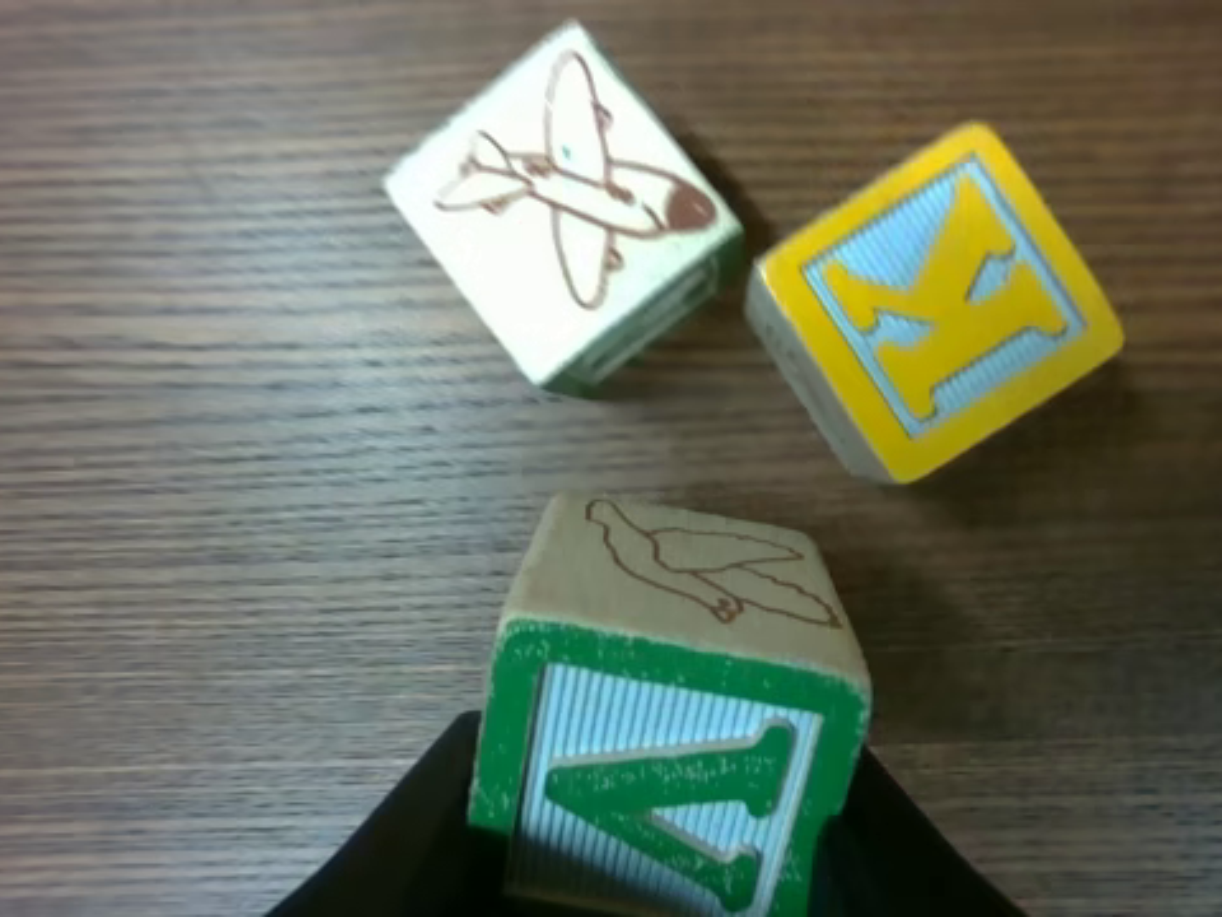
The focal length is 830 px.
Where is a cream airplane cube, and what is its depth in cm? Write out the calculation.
Position in the image: (568, 215)
Edge pixels: (467, 297), (667, 136)
Size in the image = √((667 - 467)² + (297 - 136)²) = 257 px
Physical size ≈ 2.9 cm
Distance from the camera = focal length × physical size / size in the image = 830 × 2.9 / 257 = 9.4 cm
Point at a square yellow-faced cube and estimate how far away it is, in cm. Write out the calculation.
Position in the image: (930, 314)
Edge pixels: (854, 197), (1005, 424)
Size in the image = √((1005 - 854)² + (424 - 197)²) = 273 px
Physical size ≈ 3.0 cm
Distance from the camera = focal length × physical size / size in the image = 830 × 3.0 / 273 = 9.1 cm
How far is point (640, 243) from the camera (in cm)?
9.2
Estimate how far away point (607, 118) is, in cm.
9.2
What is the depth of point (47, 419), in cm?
13.2
